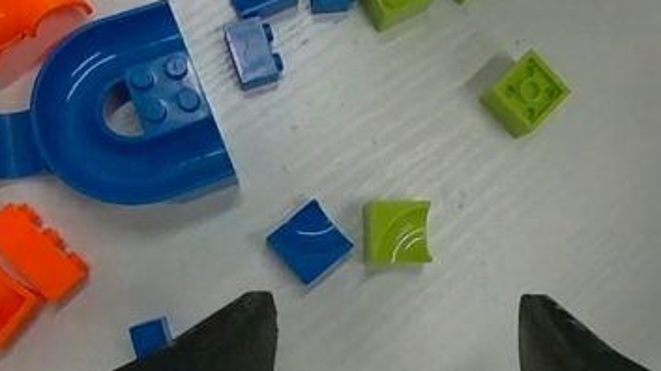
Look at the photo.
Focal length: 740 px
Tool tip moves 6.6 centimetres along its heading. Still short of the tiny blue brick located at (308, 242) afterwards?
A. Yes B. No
B
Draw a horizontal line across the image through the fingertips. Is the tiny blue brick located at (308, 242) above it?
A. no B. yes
B
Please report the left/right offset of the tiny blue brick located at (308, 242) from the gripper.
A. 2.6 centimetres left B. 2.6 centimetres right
A
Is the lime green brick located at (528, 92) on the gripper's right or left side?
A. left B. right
B
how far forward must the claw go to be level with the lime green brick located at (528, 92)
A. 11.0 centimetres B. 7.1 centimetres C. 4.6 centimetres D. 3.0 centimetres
B
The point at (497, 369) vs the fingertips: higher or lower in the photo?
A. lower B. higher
A
